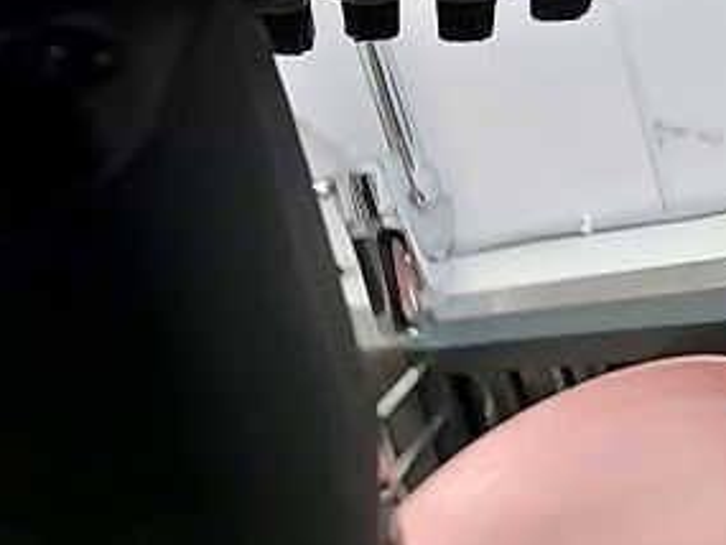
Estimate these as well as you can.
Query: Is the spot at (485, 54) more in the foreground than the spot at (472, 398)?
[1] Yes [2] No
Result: [2] No
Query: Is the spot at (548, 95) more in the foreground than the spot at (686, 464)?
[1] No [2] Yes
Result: [1] No
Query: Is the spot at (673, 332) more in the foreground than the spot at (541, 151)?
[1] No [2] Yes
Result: [2] Yes
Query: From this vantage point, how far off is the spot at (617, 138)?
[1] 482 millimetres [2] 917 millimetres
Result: [1] 482 millimetres
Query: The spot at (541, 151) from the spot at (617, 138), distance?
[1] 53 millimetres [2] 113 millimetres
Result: [1] 53 millimetres
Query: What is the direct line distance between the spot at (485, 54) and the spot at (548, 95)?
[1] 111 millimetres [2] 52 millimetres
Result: [2] 52 millimetres
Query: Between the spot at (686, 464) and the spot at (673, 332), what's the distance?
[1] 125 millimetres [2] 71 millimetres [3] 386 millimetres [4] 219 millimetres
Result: [2] 71 millimetres
